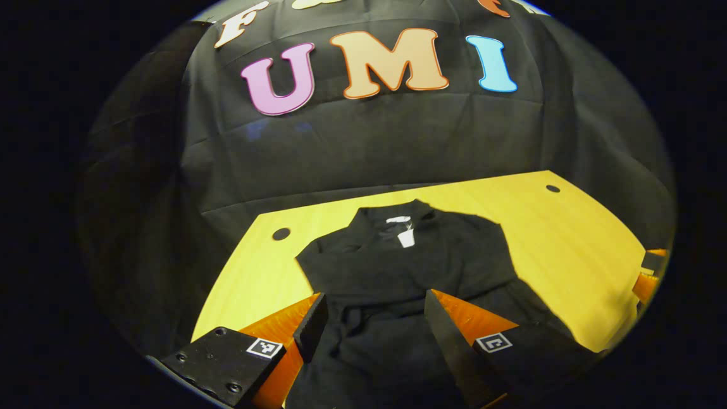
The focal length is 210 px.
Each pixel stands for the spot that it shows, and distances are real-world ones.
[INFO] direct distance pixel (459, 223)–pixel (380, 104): 446 millimeters
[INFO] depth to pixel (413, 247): 325 millimeters
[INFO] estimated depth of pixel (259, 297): 288 millimeters
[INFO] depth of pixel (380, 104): 536 millimeters
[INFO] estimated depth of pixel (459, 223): 358 millimeters
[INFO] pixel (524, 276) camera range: 230 millimeters
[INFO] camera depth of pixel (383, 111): 547 millimeters
